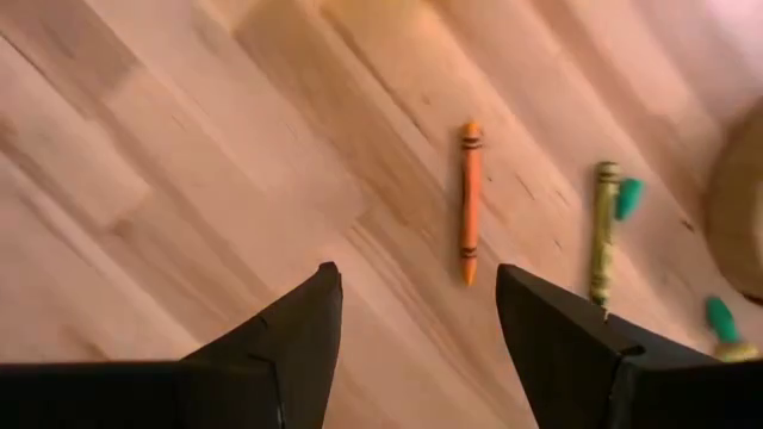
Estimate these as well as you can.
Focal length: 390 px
Prompt: If you cut the photo vertically between the orange crayon at (472, 132) and the yellow-green crayon at (608, 171), would the yellow-green crayon at (608, 171) be on the right-hand piece?
A: yes
B: no
Response: A

Prompt: If you trim the photo inward from its right edge, which gets cut off first, the yellow-green crayon at (608, 171) or the orange crayon at (472, 132)?
A: the orange crayon
B: the yellow-green crayon
Response: B

